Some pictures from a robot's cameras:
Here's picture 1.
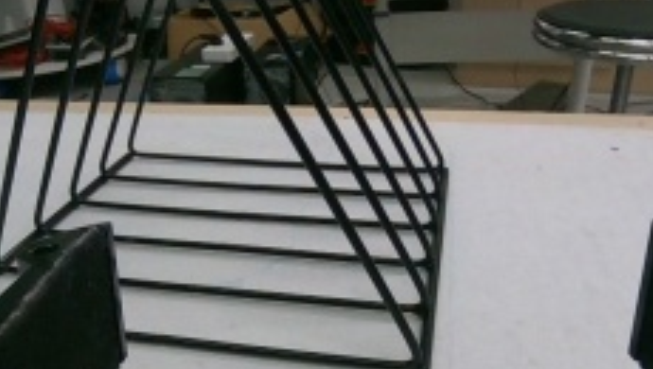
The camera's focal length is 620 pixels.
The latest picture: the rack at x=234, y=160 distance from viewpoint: 0.365 m
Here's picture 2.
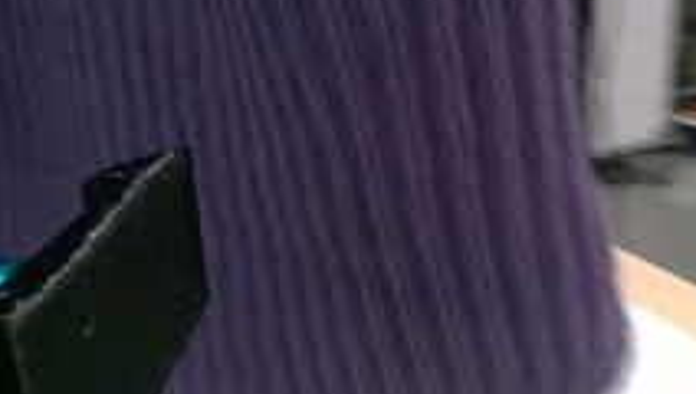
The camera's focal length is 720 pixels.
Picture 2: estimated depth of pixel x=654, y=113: 2.403 m
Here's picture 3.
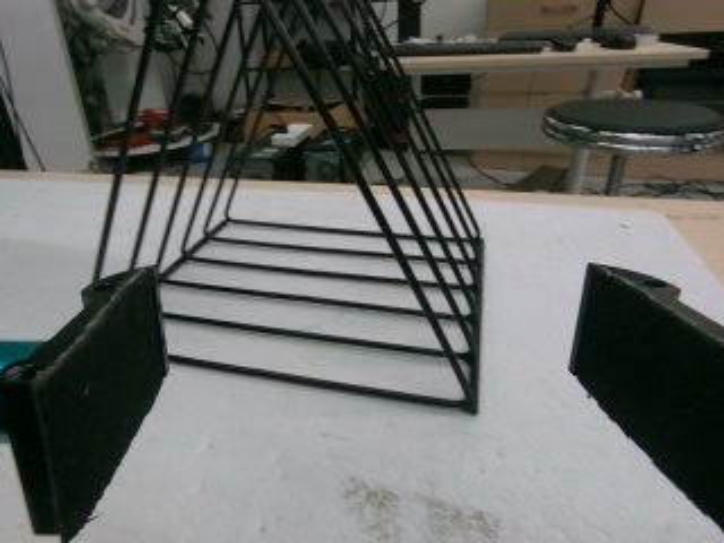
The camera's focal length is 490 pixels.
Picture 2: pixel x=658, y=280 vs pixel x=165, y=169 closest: pixel x=165, y=169
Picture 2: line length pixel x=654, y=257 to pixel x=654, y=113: 0.730 m
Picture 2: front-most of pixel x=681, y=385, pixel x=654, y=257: pixel x=681, y=385
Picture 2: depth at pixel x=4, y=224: 0.182 m
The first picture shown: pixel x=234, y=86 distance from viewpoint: 1.752 m
